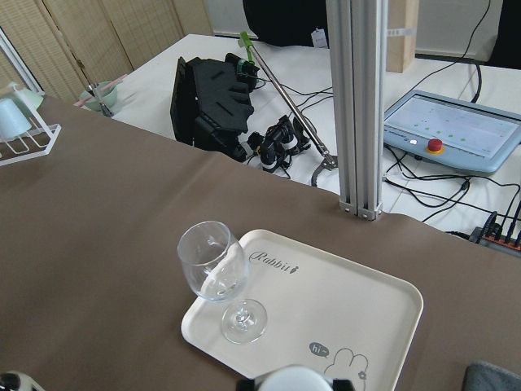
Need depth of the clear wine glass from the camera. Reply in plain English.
In this image, the depth of the clear wine glass is roughly 16.5 inches.
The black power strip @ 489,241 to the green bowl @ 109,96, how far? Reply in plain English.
The black power strip @ 489,241 and the green bowl @ 109,96 are 48.8 inches apart.
